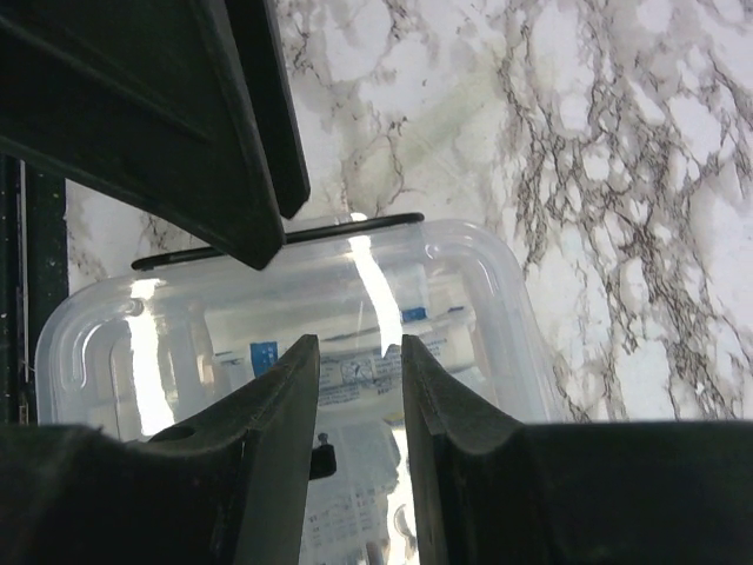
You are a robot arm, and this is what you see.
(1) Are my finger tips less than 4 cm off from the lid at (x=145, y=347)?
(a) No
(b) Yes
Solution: (a) No
